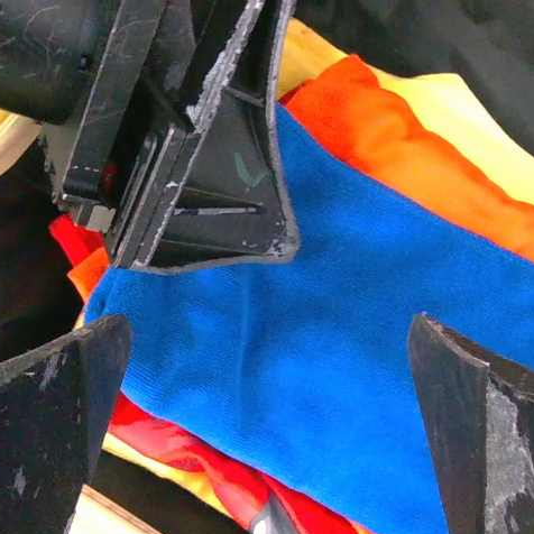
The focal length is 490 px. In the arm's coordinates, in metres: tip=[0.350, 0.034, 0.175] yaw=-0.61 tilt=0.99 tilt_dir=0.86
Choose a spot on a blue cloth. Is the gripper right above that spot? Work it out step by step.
Blue cloth: pixel (269, 365)
Spot straight below the gripper: (251, 325)
Offset right in the image ≈ 0.009 m
Offset up in the image ≈ -0.018 m
Image right, in the arm's axes = (cos(yaw), sin(yaw)) = (cos(-0.61), sin(-0.61)) = (0.820, -0.573)
Image up, in the arm's axes = (-sin(yaw), cos(yaw)) = (0.573, 0.820)
Move = offset right × image right + offset up × image up = 0.009 × (0.820, -0.573) + (-0.018) × (0.573, 0.820) = (-0.003, -0.020) m
Goal = tip + move = (0.350, 0.034) + (-0.003, -0.020) = (0.347, 0.014) m
Distance to move = √((-0.003)² + (-0.020)²) = 0.02022 m
Lined up (within 0.02 m)? 0.02022 ≥ 0.02, so no
